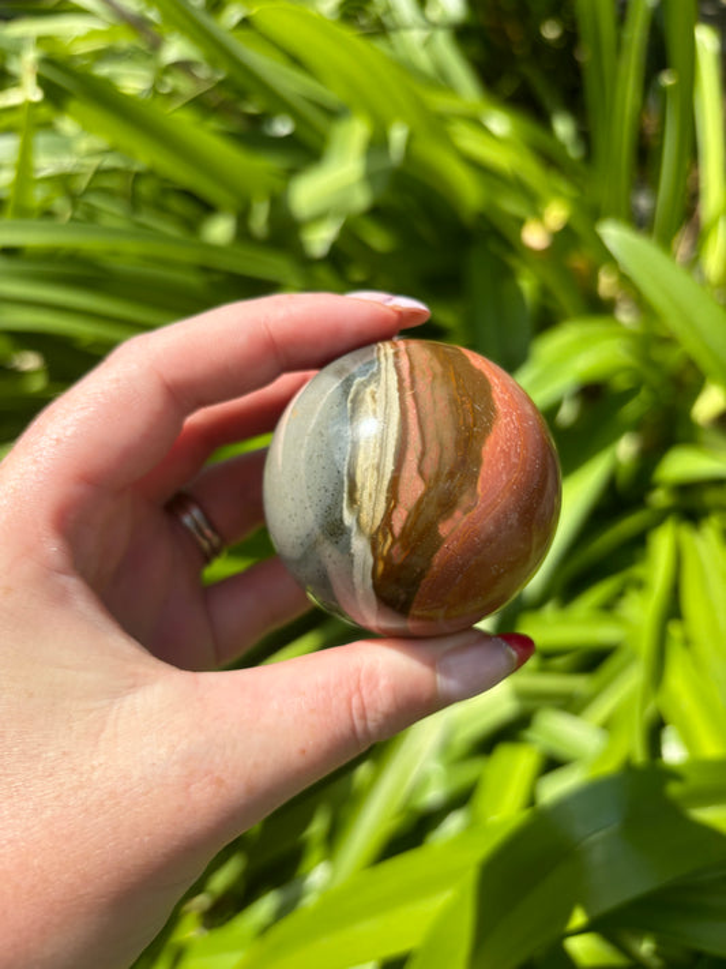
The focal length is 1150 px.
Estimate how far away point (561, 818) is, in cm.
22.4
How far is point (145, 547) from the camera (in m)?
0.25
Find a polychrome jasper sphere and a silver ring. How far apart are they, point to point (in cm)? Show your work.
Polychrome jasper sphere: pixel (412, 487), depth ≈ 18.1 cm
Silver ring: pixel (196, 525), depth ≈ 26.4 cm
Offset across the image ≈ 4.7 cm
Depth offset = 26.4 − 18.1 = 8.3 cm
Distance = √(offset across the image² + depth offset²) = √(4.7² + 8.3²) = 9.5 cm
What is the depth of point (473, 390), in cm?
18.9
